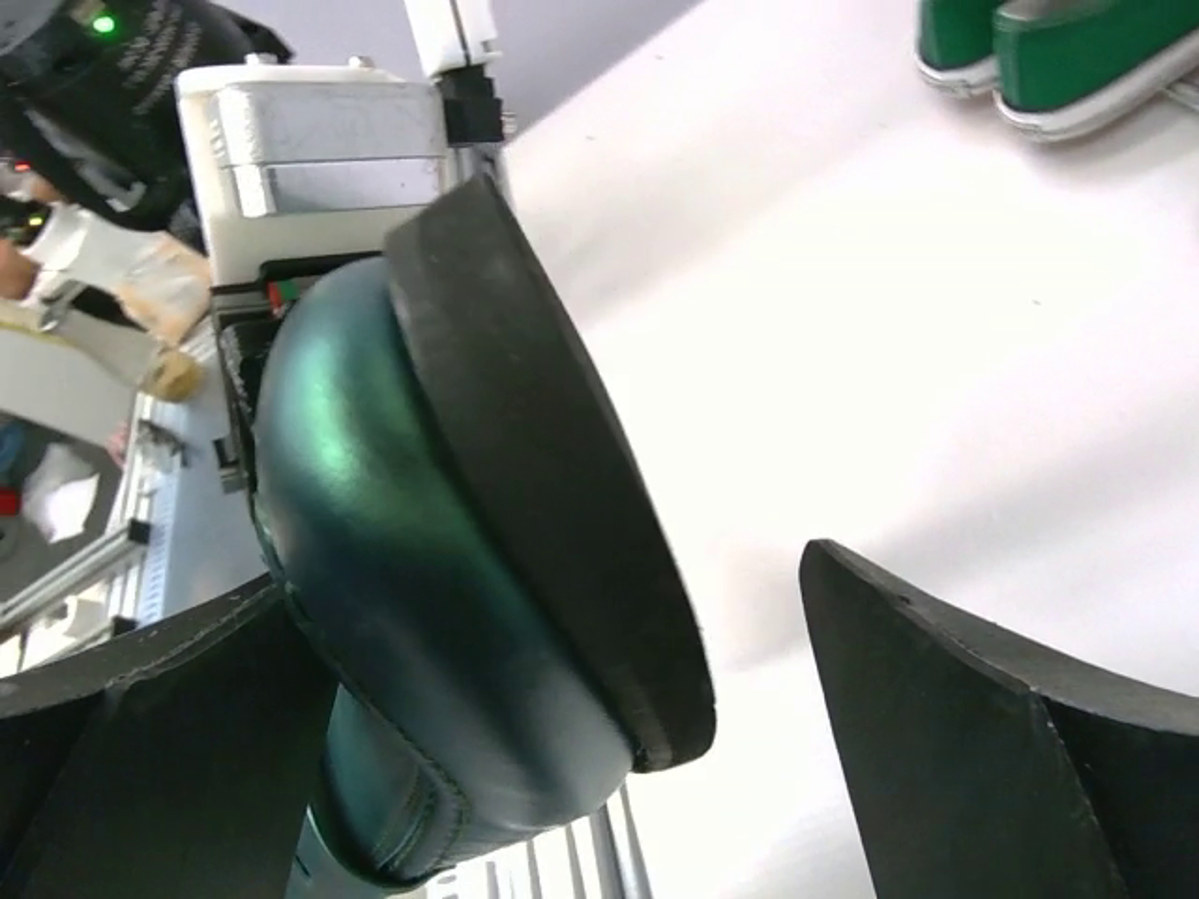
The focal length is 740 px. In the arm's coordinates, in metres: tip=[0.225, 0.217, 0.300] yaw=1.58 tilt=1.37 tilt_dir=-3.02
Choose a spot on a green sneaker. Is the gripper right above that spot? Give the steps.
Green sneaker: at (1080, 60)
Spot straight below the gripper: (869, 718)
Gap right in the picture ≈ 0.173 m
Gap up in the picture ≈ 0.303 m
Picture right, in the arm's axes = (cos(yaw), sin(yaw)) = (cos(1.58), sin(1.58)) = (-0.009, 1.000)
Picture up, in the arm's axes = (-sin(yaw), cos(yaw)) = (-1.000, -0.009)
Move = gap right × picture right + gap up × picture up = 0.173 × (-0.009, 1.000) + 0.303 × (-1.000, -0.009) = (-0.305, 0.170) m
Goal = tip + move = (0.225, 0.217) + (-0.305, 0.170) = (-0.080, 0.387) m
Length of the move = √((-0.305)² + 0.170²) = 0.349 m
Lined up (within 0.02 m)? 0.349 ≥ 0.02, so no
